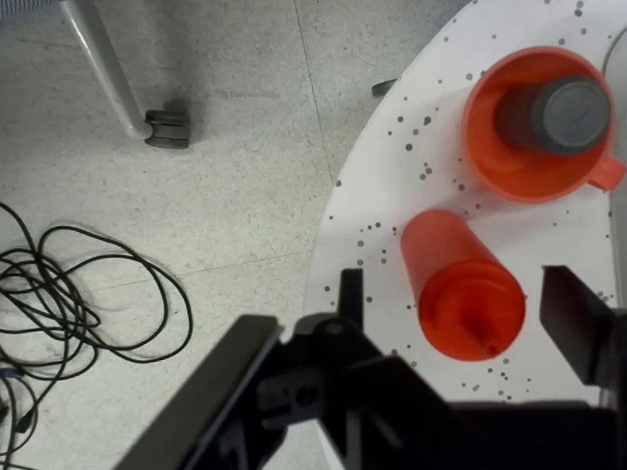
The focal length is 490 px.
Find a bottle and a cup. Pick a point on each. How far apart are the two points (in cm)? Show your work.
Bottle: at (434, 243), depth ≈ 17.3 cm
Cup: at (530, 179), depth ≈ 18.9 cm
Offset across the image ≈ 4.6 cm
Depth offset = 18.9 − 17.3 = 1.6 cm
Distance = √(offset across the image² + depth offset²) = √(4.6² + 1.6²) = 4.9 cm
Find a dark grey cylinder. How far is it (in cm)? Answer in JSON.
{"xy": [573, 114], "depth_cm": 16.6}
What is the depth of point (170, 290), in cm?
83.1
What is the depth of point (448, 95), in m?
0.219
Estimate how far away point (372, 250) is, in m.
0.238
